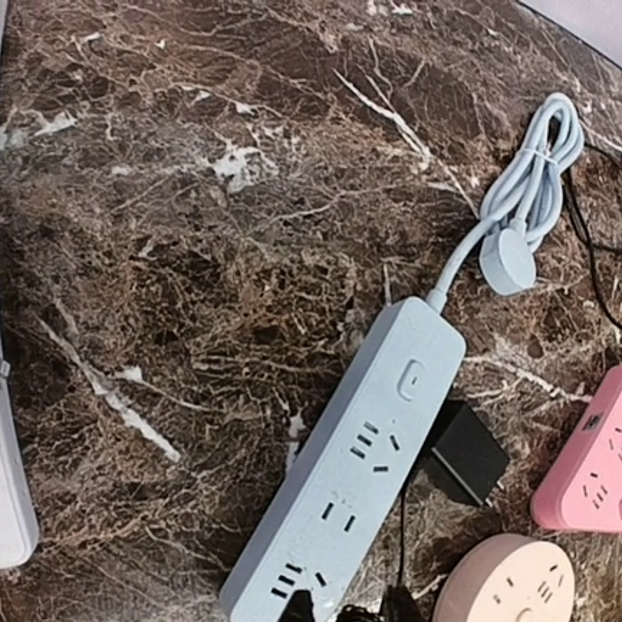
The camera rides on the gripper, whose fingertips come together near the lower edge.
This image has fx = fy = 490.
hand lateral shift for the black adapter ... right 6cm
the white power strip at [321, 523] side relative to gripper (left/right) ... left
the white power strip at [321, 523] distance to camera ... 20cm
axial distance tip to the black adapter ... 14cm
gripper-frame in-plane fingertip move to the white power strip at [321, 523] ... left 1cm, then down 6cm
